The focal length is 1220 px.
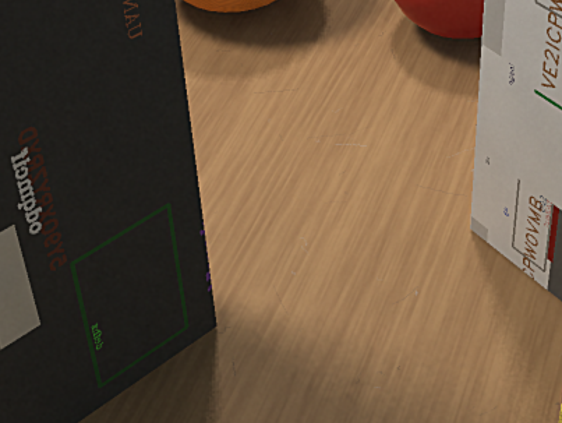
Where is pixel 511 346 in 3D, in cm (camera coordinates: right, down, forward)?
(7.1, 4.2, 37.7)

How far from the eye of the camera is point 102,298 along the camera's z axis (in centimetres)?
34.5

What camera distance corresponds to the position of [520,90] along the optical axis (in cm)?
36.2

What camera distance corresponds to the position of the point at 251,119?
474mm

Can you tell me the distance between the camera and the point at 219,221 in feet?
1.409

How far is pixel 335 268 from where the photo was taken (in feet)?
1.338

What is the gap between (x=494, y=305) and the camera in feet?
1.283

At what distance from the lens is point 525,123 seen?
367 millimetres

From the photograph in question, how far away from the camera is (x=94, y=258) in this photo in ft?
1.098

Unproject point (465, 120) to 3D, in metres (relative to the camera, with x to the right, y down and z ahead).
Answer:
(0.071, -0.035, 0.466)

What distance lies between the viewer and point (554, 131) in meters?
0.357
